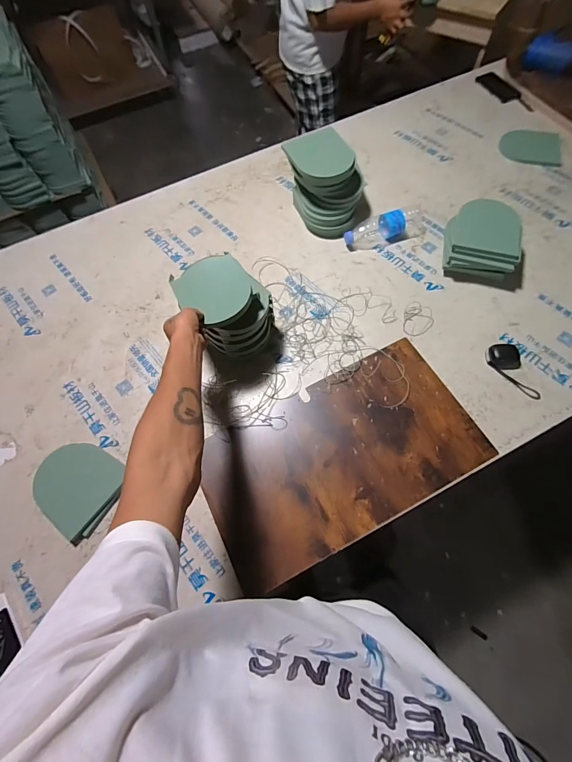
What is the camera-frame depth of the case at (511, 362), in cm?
79.5
